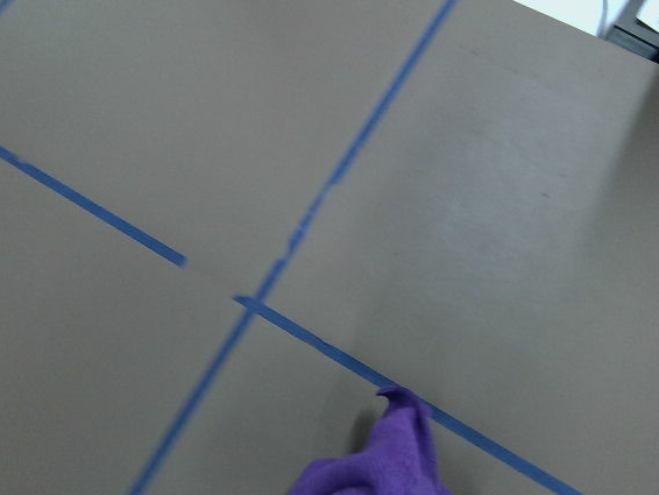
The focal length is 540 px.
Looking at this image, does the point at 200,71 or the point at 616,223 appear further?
the point at 200,71

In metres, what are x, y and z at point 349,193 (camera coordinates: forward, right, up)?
(0.484, 0.018, 0.048)

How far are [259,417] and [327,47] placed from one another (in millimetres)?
356

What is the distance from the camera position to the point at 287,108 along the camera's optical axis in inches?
20.24

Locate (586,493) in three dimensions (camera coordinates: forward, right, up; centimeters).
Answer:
(40.2, 19.2, -18.4)

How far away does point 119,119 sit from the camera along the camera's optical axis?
51.3 centimetres

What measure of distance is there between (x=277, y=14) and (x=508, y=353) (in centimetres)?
39.5

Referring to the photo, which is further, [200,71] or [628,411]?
[200,71]

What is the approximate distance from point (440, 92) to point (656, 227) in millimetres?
226

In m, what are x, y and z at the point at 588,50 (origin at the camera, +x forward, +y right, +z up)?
(0.531, 0.255, 0.194)

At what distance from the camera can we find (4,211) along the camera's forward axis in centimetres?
48.3

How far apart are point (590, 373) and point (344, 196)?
25.0 cm

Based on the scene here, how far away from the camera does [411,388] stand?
42.8cm

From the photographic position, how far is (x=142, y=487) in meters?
0.407

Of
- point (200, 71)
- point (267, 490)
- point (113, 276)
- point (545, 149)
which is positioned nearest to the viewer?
point (267, 490)

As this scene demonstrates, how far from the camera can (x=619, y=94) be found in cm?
51.4

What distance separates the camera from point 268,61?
0.531 m

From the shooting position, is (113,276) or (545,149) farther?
(545,149)

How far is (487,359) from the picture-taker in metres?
0.435

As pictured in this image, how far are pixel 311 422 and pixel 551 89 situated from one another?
0.379 meters

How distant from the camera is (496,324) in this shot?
17.47 inches

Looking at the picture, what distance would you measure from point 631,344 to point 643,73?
26.6 centimetres

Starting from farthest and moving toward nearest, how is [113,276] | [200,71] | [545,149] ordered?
[200,71], [545,149], [113,276]
